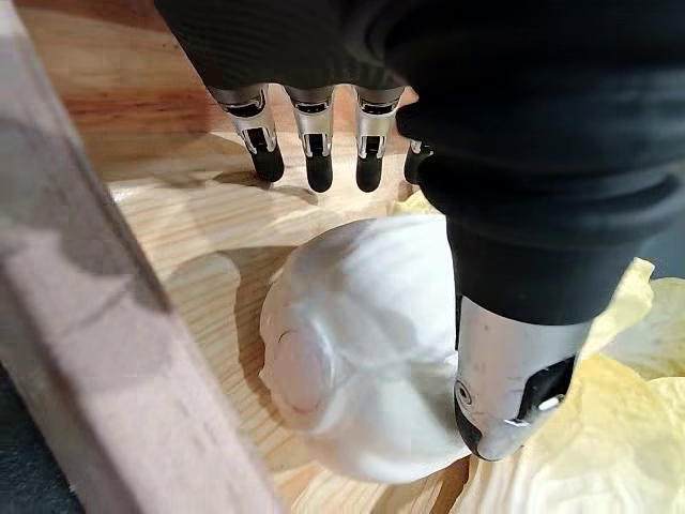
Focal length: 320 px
How far are the point at <239, 53> and the point at <242, 34> from each other, in m? 0.01 metres
Is it more than 0.2 metres from the camera to the point at <379, 447>? no
Is the point at <242, 34> less than 0.04 metres away from where the picture was taken? no
Estimate the camera's range to the point at <520, 376>. Use m. 0.08 metres
Along the viewing direction, how far away is the point at <337, 440>, in m? 0.11 metres
For this image, determine the depth of the point at <239, 53>. Use m. 0.08 metres
Tell me how far into the scene the point at <314, 139> sits, measured from the camera. Use m. 0.15 metres
